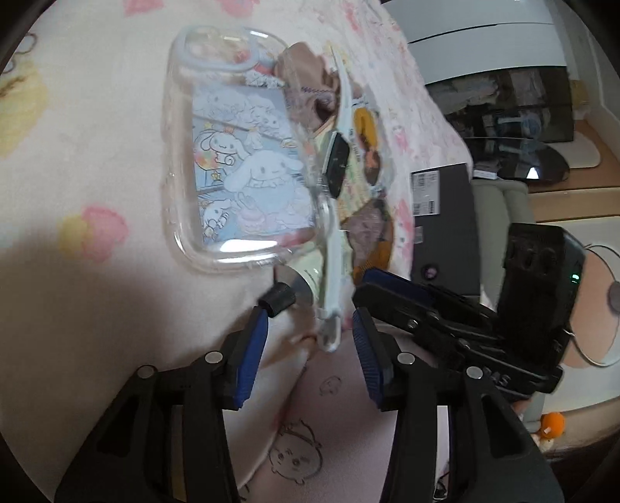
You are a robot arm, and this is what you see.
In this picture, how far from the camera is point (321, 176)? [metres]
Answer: 0.130 metres.
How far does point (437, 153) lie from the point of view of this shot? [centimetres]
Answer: 66.4 centimetres.
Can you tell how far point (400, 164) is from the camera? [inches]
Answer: 12.5 inches.
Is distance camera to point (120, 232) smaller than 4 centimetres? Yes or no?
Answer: No.
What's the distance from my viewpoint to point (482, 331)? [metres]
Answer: 0.108 metres.
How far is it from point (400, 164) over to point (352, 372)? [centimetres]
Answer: 30.3 centimetres.
